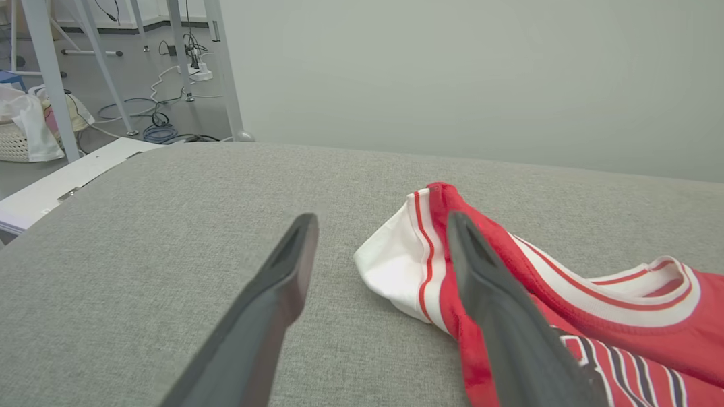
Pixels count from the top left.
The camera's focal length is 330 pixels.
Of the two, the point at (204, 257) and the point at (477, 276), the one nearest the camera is the point at (477, 276).
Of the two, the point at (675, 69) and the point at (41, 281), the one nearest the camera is the point at (41, 281).
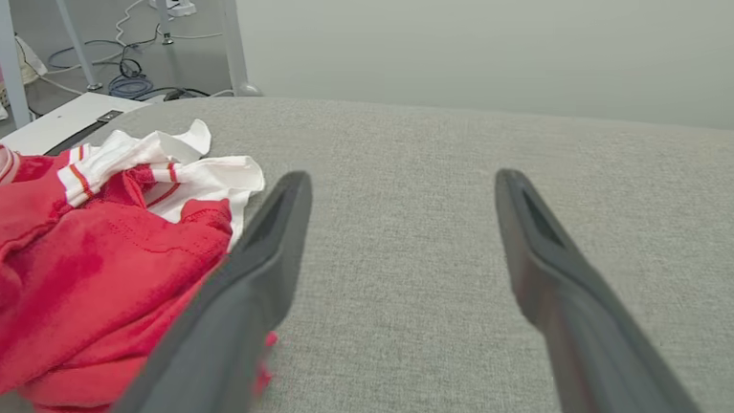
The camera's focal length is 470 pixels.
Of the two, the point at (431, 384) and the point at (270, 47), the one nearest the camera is the point at (431, 384).
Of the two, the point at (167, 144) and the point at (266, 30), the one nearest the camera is the point at (167, 144).
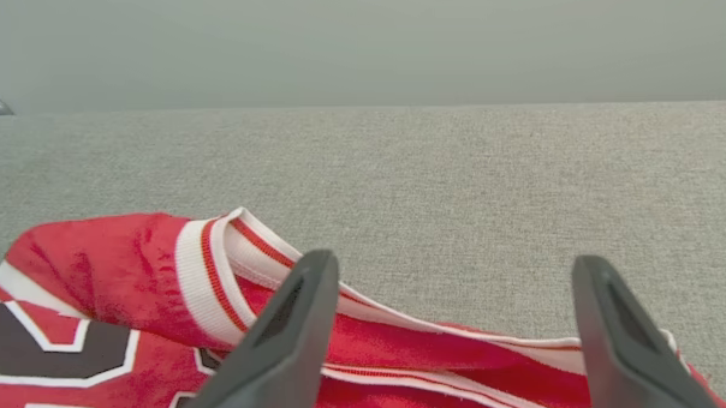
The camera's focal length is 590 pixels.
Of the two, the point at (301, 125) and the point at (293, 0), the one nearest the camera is the point at (301, 125).
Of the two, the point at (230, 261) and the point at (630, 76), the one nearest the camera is the point at (230, 261).
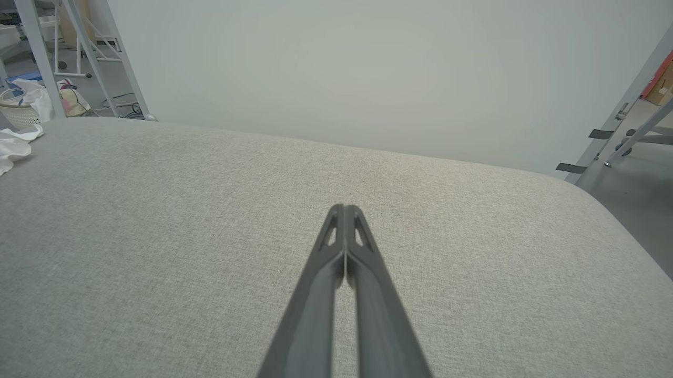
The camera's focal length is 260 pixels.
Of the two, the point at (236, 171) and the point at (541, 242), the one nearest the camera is the point at (541, 242).
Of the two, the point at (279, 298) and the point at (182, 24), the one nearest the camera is the point at (279, 298).
